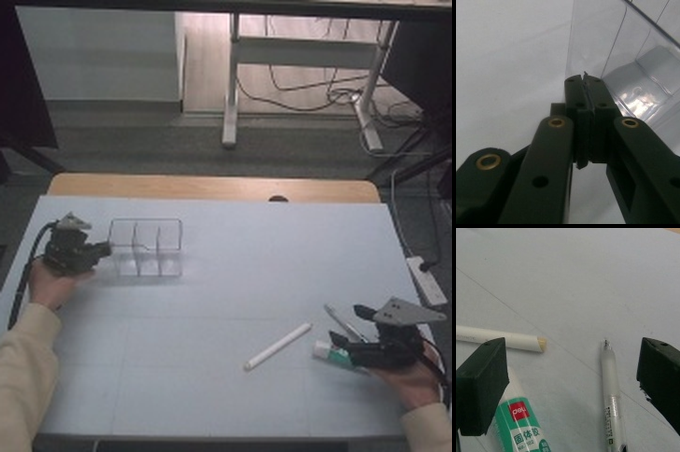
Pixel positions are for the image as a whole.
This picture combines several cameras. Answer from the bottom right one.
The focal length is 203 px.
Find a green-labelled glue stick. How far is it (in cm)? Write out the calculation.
Position in the image: (523, 424)
Edges: (495, 425), (531, 409)
Size in pixels = √((531 − 495)² + (425 − 409)²) = 39 px
True size ≈ 2.2 cm
Distance from the camera = focal length × true size ÷ size in pixels = 203 × 2.2 ÷ 39 = 11.5 cm
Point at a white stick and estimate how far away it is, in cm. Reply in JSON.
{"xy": [462, 334], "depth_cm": 16.9}
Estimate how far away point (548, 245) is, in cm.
28.5
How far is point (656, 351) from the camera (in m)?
0.085
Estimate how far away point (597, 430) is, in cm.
13.5
